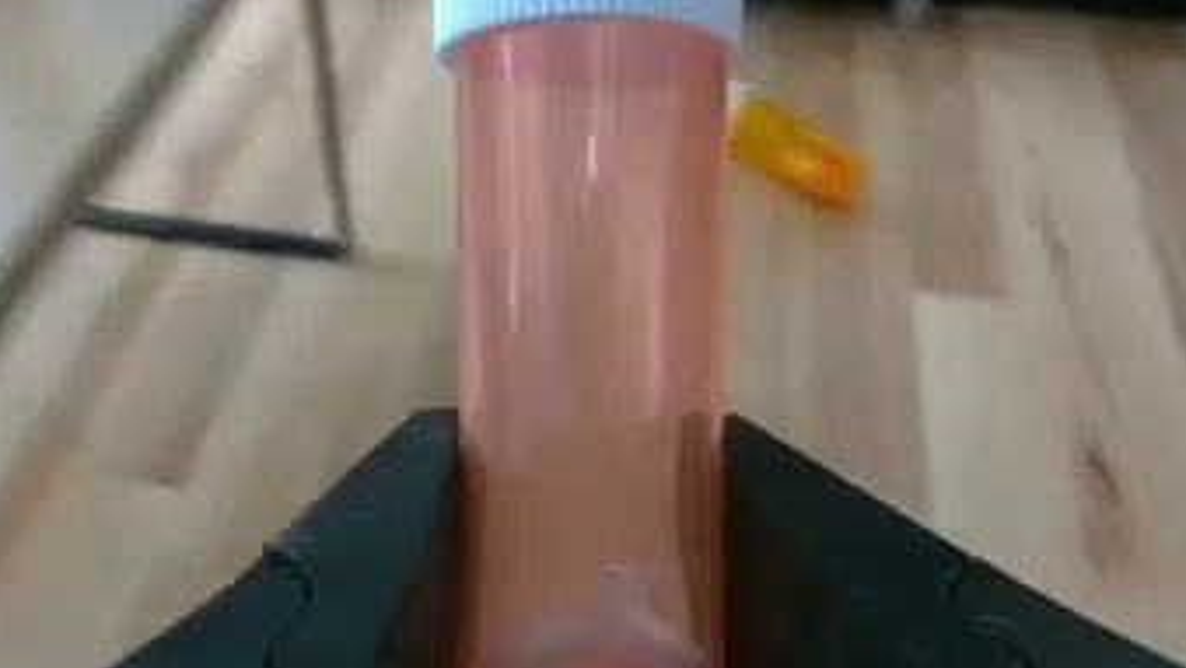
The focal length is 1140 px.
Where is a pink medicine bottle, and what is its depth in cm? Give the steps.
Pixel: (582, 19)
Opposite edges: (460, 340), (722, 340)
Size in pixels = 722 - 460 = 262 px
Actual size ≈ 2.2 cm
Depth = focal length × actual size / size in pixels = 1140 × 2.2 / 262 = 9.6 cm
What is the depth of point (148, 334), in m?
0.403
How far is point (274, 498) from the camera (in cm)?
35.1
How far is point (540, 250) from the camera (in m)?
0.094
